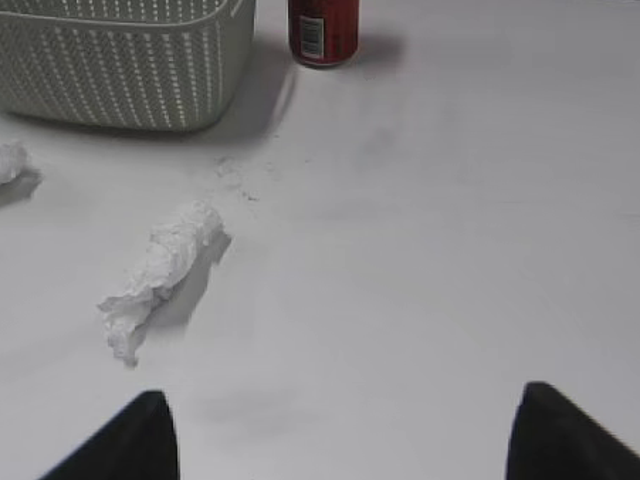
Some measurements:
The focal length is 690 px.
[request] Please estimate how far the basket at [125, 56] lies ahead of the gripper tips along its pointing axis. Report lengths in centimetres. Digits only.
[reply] 35.8
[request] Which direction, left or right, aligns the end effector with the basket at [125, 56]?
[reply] left
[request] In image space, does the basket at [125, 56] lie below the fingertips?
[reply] no
